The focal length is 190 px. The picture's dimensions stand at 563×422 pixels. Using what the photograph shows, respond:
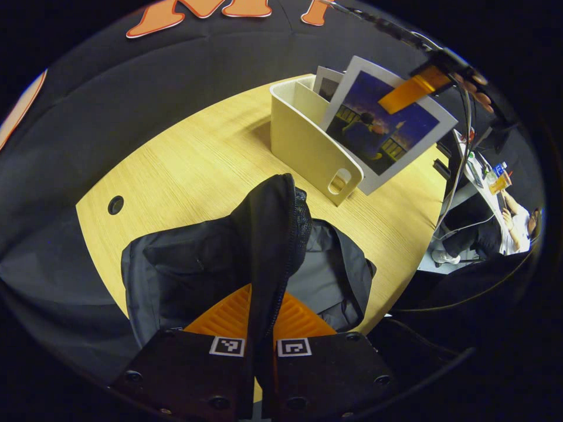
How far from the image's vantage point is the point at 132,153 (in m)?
0.390

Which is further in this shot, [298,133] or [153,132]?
[153,132]

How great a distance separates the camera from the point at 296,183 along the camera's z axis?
1.315 feet

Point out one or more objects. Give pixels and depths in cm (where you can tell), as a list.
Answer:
- cream bookshelf [301, 140]: 31.9 cm
- black schoolbag [190, 269]: 26.0 cm
- wooden table [190, 163]: 39.5 cm
- desk [484, 186]
- blue-covered book [383, 132]: 22.5 cm

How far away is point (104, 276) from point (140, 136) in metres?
0.422

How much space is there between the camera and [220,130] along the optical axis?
448 millimetres

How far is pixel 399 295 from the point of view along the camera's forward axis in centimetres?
31.7

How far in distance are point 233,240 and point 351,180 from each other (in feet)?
0.758

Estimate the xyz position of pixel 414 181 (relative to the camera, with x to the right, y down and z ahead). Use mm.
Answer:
(406, -102, 459)

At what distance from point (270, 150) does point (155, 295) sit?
0.421 meters

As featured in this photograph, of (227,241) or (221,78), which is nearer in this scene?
(227,241)

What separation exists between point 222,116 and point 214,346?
1.916ft

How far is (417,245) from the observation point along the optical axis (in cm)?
37.4

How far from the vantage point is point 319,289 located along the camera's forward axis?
11.29 inches

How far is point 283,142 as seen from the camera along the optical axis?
36.4 centimetres

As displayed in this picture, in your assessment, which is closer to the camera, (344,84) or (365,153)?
(344,84)

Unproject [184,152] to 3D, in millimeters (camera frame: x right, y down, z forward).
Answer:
(-240, -171, 407)

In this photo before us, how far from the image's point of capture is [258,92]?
1.780ft
